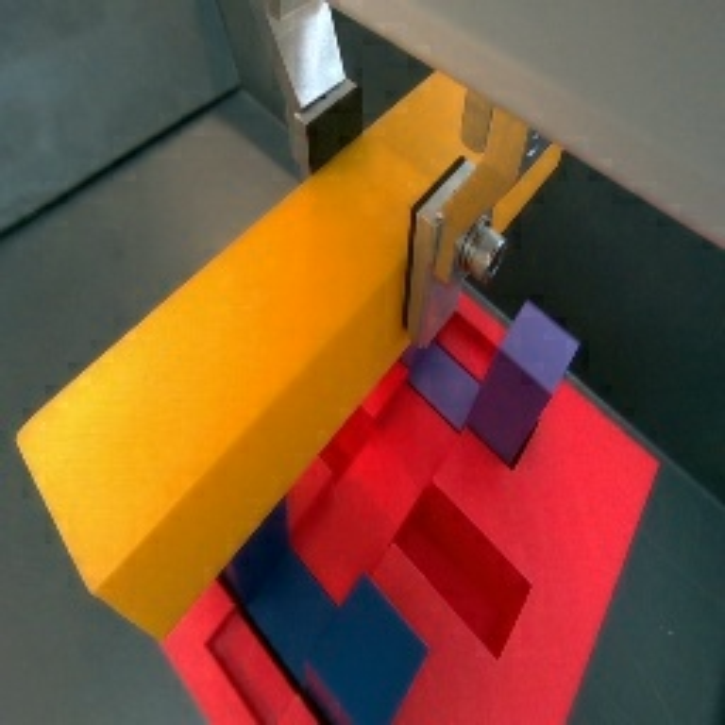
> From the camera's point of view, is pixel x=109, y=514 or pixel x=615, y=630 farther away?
pixel x=615, y=630
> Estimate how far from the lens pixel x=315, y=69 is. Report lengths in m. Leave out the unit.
0.124
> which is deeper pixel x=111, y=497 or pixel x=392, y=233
pixel x=392, y=233
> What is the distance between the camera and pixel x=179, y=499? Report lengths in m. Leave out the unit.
0.085
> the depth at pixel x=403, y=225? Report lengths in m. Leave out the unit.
0.122
